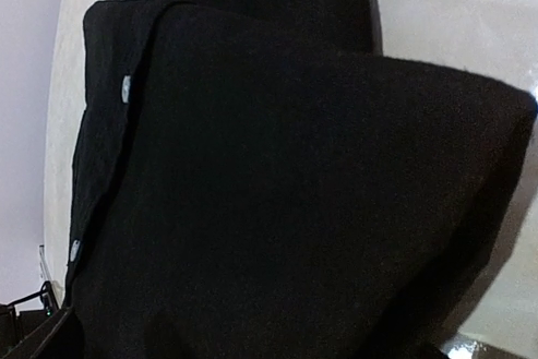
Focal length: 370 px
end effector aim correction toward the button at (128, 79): left 3.7 cm / up 4.6 cm
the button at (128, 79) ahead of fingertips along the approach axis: 8.4 cm
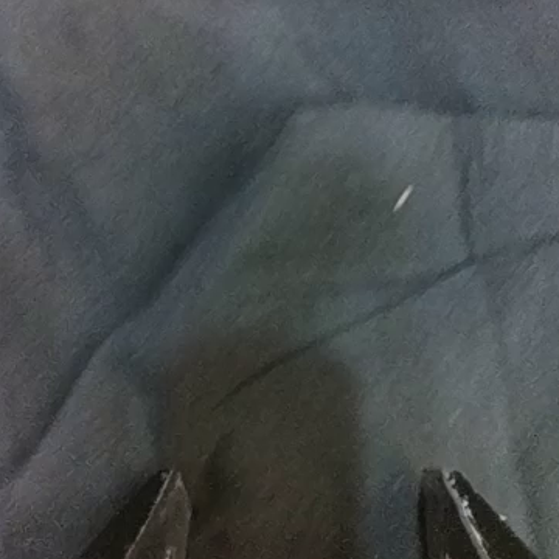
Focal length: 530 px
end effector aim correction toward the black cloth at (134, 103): left 4.0 cm / up 6.4 cm
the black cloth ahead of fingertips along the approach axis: 5.5 cm
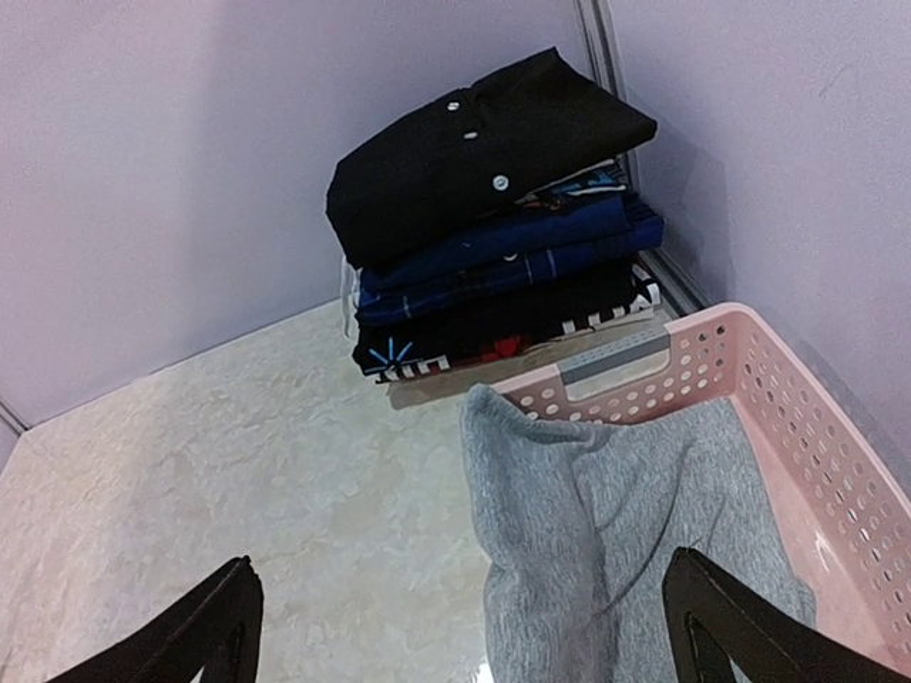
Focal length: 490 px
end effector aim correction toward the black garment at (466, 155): right 0.7 cm / up 6.6 cm
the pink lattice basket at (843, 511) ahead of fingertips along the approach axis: 8.9 cm
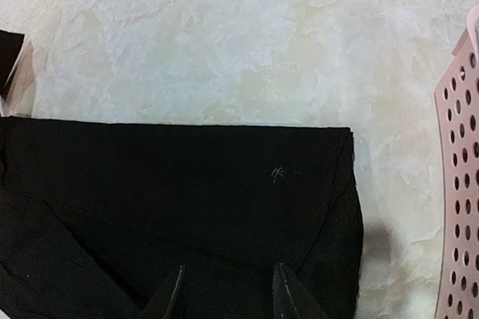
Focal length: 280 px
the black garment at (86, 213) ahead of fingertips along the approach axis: 11.5 cm
